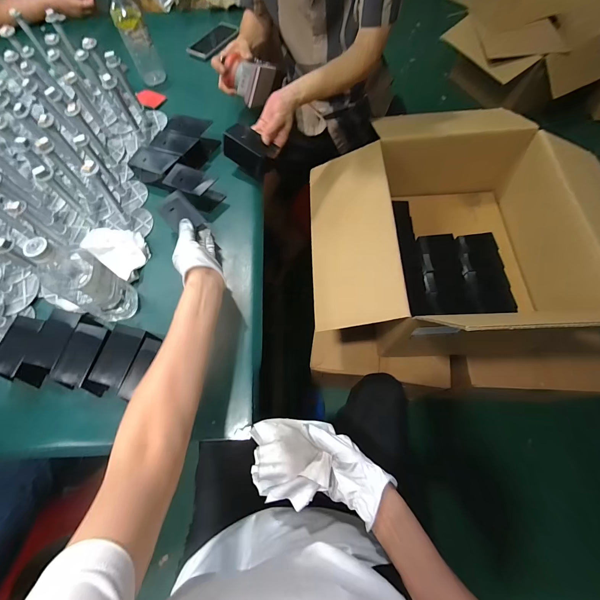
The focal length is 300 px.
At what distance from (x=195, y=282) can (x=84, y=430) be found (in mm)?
335

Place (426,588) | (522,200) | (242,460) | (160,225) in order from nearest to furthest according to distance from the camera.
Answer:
(426,588), (242,460), (160,225), (522,200)

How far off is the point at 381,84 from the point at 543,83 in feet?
4.22

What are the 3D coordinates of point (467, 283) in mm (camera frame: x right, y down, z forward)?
(439, -42, 789)

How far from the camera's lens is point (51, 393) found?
50.9 cm

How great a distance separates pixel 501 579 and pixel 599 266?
3.899 ft

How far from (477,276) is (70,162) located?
0.98 meters

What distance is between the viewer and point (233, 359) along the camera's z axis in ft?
1.70

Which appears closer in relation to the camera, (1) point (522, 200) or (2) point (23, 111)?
(2) point (23, 111)

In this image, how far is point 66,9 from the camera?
984 mm

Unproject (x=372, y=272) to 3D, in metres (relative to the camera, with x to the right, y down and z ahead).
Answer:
(0.157, -0.059, 0.651)

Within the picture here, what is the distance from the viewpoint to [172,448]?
1.103 ft

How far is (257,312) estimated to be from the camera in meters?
0.56

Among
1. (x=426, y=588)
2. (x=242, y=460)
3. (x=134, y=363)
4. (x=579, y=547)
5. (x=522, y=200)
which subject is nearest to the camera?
(x=426, y=588)

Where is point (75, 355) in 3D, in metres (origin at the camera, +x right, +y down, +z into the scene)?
(-0.355, 0.088, 0.476)

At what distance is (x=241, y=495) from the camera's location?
20.65 inches

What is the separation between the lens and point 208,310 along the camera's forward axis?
0.45 m

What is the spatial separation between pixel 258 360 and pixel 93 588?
340 millimetres

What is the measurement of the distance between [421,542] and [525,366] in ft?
2.54

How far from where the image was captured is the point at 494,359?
3.320ft

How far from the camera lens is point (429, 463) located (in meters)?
1.25

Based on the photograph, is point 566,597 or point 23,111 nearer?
point 23,111

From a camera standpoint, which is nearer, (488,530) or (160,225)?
(160,225)
